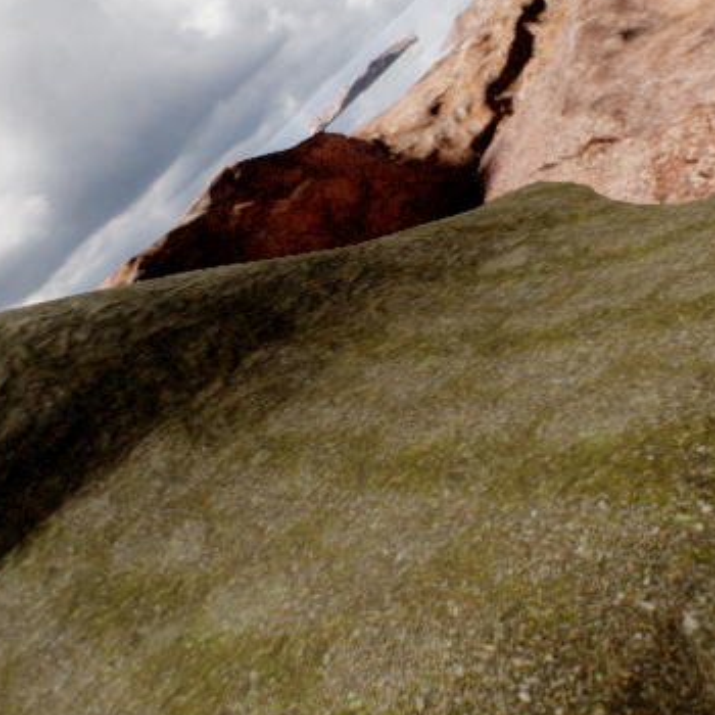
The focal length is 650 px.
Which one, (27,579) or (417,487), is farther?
(27,579)

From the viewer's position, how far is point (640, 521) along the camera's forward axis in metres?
4.80

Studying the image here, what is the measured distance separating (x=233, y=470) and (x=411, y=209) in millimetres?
24657

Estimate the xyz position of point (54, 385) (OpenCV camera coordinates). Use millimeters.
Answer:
(-6454, 476, 14652)

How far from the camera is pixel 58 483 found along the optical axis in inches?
504

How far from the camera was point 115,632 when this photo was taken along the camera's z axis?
8.83 metres

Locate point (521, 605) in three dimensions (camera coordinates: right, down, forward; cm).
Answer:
(114, 166, 463)

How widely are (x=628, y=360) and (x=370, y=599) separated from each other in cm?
390

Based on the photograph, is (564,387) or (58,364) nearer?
(564,387)

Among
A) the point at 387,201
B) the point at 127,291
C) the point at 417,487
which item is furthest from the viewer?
the point at 387,201

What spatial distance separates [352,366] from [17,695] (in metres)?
6.87

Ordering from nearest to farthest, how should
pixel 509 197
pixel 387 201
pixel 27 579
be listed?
pixel 27 579, pixel 509 197, pixel 387 201

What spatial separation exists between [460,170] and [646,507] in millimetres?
33135

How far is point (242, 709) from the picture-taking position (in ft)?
19.3

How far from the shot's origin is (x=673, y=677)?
3.65 meters

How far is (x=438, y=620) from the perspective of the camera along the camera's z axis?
16.8ft

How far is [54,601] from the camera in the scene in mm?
10089

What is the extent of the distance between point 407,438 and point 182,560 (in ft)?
11.4

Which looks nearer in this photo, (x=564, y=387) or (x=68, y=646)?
(x=564, y=387)

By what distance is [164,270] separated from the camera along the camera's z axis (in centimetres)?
2665

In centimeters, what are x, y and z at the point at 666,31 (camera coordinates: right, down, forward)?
(1019, -1073, 1972)

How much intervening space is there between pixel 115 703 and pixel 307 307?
9.36 metres

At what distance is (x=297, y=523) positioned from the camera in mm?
8690
